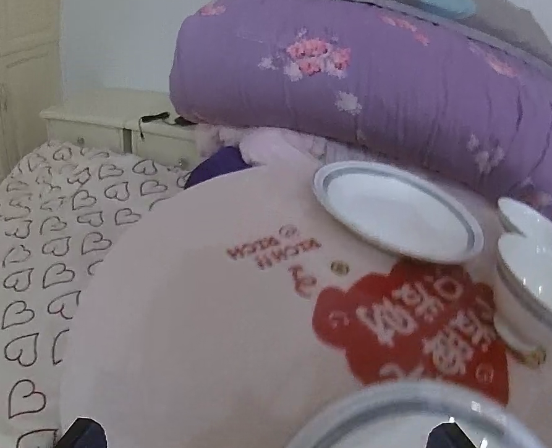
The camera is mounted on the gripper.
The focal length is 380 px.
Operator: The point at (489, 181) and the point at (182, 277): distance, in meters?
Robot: About 0.547 m apart.
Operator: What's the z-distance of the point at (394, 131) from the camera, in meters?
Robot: I'd estimate 0.602 m.
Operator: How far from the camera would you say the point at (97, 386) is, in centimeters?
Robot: 22.4 cm or so.
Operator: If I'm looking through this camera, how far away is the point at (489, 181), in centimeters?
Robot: Roughly 60.2 cm from the viewpoint.
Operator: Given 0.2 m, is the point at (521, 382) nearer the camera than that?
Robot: No
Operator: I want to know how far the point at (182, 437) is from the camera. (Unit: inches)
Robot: About 8.2 in.
